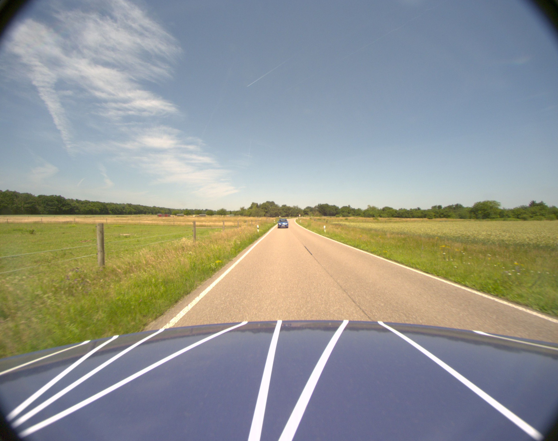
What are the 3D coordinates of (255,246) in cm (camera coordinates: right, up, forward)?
(-153, -146, 1210)

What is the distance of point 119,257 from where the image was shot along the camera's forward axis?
796cm

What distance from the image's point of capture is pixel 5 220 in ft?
127

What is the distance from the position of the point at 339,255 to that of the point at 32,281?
33.2 feet

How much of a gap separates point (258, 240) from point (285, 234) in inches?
246

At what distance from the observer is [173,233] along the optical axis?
68.1ft

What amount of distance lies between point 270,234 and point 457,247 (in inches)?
609

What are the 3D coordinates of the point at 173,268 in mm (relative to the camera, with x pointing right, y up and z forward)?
(-3310, -1417, 6107)

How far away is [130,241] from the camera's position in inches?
519

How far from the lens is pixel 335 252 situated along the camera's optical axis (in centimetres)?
1029

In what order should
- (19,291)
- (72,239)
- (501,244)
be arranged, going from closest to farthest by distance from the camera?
(19,291)
(501,244)
(72,239)

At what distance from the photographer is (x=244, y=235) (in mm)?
15936

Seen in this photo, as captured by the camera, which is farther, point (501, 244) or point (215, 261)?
point (501, 244)

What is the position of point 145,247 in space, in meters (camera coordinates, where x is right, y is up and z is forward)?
(-7.47, -1.36, 10.89)

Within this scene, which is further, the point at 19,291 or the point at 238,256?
the point at 238,256

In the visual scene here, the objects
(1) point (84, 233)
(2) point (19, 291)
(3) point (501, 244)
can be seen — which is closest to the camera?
(2) point (19, 291)

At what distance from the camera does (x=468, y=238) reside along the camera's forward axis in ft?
38.6

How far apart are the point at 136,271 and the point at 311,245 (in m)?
9.33

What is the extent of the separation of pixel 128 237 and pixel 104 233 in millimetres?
5343

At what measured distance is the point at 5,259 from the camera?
7671 millimetres

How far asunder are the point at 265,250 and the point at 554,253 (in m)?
12.1

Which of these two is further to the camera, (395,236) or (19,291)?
(395,236)

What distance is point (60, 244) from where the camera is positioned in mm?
11139
